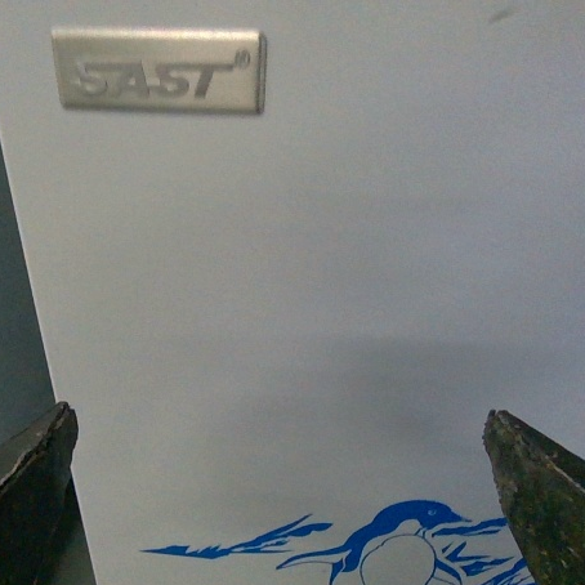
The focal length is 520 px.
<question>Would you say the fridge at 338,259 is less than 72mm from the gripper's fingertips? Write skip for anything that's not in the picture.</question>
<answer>no</answer>
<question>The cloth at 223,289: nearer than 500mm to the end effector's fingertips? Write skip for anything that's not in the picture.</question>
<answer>skip</answer>
